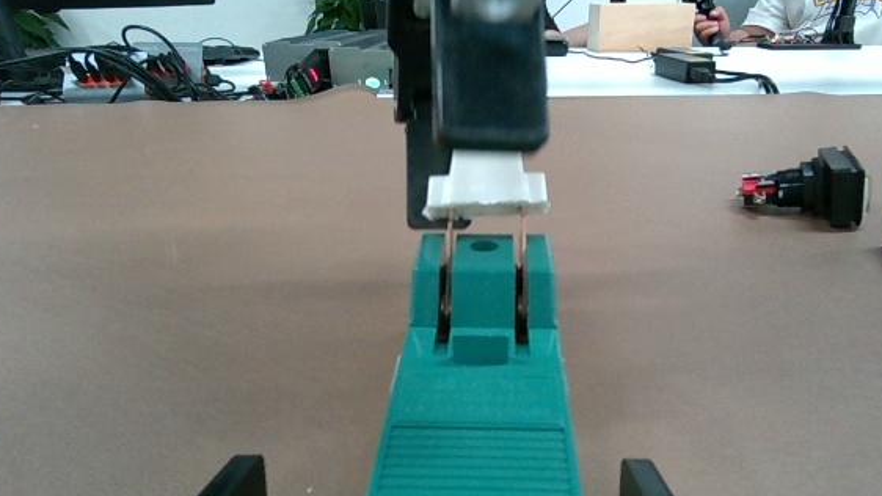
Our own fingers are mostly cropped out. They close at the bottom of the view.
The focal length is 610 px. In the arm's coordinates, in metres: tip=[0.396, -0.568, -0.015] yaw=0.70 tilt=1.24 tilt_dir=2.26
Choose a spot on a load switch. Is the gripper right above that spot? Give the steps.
Load switch: pixel (473, 462)
Spot straight below the gripper: (445, 494)
Offset right in the image ≈ 0.008 m
Offset up in the image ≈ -0.024 m (measured parallel to the ground, though from here the point appears above the landing spot)
Image right, in the arm's axes = (cos(yaw), sin(yaw)) = (cos(0.70), sin(0.70)) = (0.765, 0.644)
Image up, in the arm's axes = (-sin(yaw), cos(yaw)) = (-0.644, 0.765)
Move = offset right × image right + offset up × image up = 0.008 × (0.765, 0.644) + (-0.024) × (-0.644, 0.765) = (0.022, -0.013) m
Target = tip + move = (0.396, -0.568) + (0.022, -0.013) = (0.418, -0.581) m
Distance to move = √(0.022² + (-0.013)²) = 0.026 m
Lined up (within 0.02 m)? 0.026 ≥ 0.02, so no
